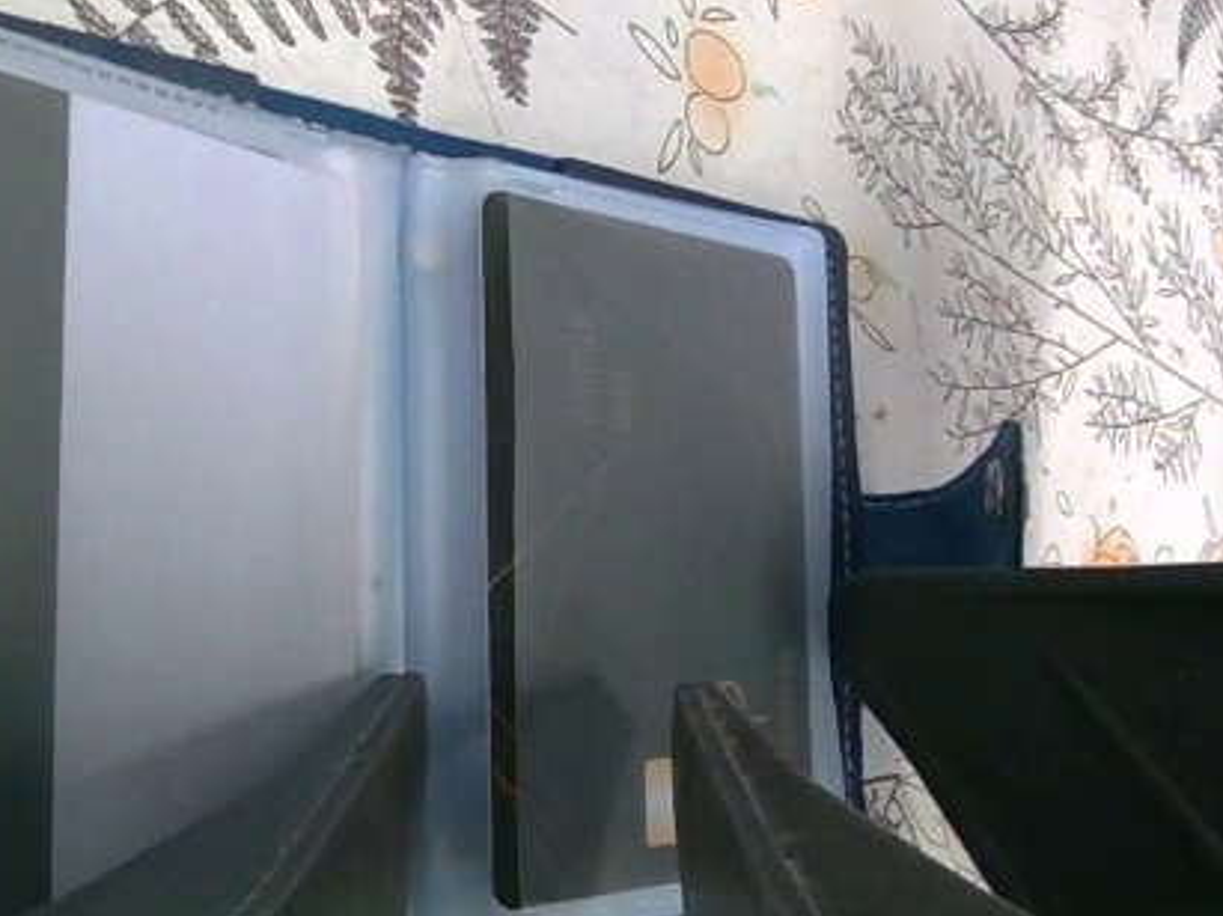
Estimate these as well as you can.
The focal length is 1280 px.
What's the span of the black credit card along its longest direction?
about 85 millimeters

